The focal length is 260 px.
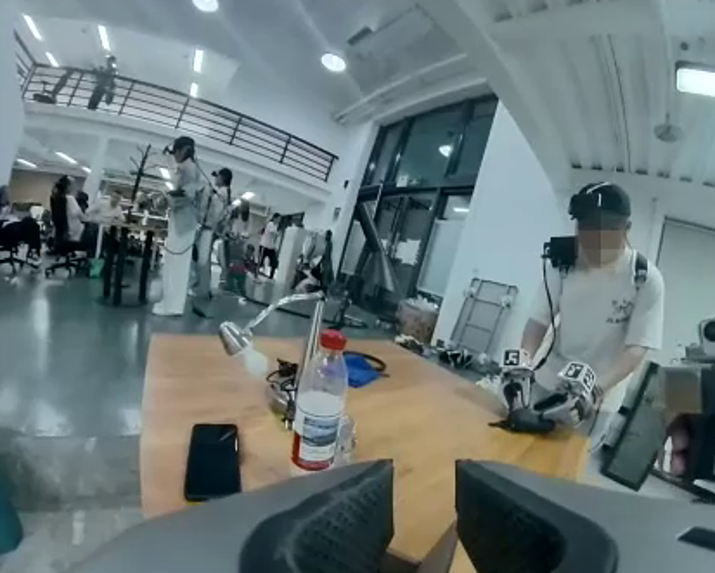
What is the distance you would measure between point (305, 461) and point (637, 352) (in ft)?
3.063

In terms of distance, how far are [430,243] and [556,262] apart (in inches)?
145.89

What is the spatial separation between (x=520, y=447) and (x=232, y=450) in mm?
612

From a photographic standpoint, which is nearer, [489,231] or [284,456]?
[284,456]

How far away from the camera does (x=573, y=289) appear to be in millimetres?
698

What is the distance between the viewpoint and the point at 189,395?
0.480 metres

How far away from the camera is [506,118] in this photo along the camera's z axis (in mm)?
3231

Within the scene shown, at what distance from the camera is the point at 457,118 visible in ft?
14.305

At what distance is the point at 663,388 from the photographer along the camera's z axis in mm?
1055

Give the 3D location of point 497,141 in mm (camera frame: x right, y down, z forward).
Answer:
(1883, -2207, 3288)

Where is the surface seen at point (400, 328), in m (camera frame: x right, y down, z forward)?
(0.638, 0.619, 3.863)

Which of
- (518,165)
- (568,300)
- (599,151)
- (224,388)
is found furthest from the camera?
(518,165)

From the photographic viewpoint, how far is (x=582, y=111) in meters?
1.585

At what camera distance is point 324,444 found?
30.8 cm

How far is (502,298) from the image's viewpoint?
2.803 meters

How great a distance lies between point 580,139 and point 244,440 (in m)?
3.313

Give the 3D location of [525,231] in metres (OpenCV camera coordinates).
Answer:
(2.000, -0.762, 2.792)

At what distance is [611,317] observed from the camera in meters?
0.579

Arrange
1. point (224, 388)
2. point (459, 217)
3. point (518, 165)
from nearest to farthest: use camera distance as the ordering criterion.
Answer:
point (224, 388)
point (518, 165)
point (459, 217)

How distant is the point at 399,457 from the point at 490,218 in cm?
347.7

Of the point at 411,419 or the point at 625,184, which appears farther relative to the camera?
the point at 625,184

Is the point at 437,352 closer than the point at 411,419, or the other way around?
the point at 411,419

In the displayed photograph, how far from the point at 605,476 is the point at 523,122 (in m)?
3.178
